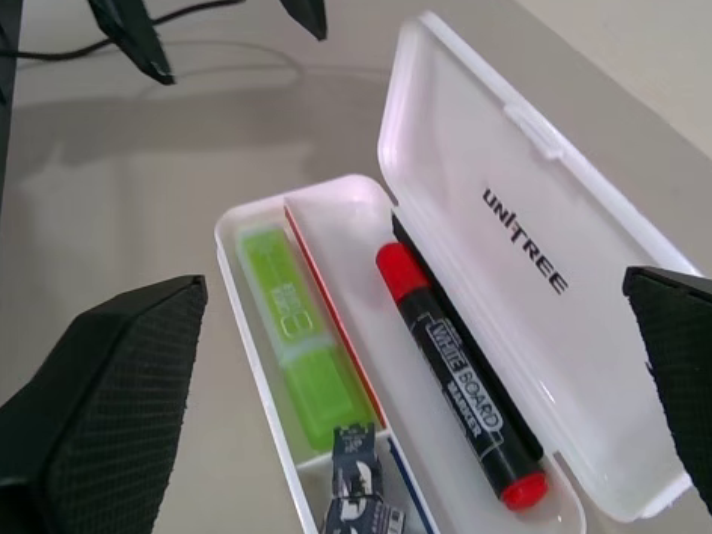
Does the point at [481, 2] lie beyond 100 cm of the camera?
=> No.
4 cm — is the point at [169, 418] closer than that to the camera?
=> No.
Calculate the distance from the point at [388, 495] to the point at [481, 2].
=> 42.6 cm.
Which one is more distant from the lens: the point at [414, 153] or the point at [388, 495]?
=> The point at [414, 153].
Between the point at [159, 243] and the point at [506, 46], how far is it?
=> 29.8 cm.
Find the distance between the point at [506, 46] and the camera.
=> 44.3 cm.
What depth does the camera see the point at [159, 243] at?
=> 31.5 cm.
